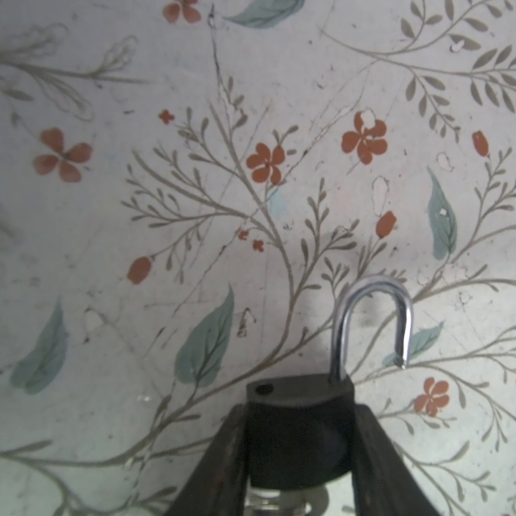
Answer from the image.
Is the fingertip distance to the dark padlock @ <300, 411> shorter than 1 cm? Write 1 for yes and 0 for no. 0
